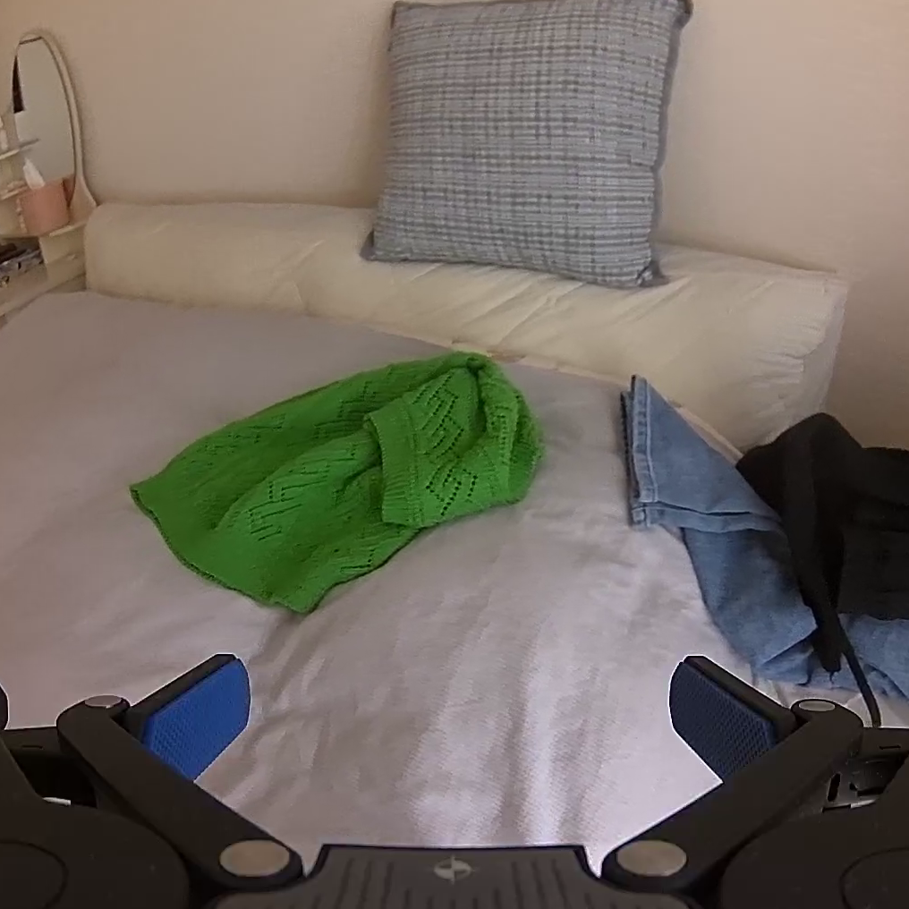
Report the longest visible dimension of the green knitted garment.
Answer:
Roughly 37.4 cm
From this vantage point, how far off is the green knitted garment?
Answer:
Roughly 66.2 cm
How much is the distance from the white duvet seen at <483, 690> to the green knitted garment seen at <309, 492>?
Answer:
Roughly 28.3 cm
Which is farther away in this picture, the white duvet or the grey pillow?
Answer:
The grey pillow
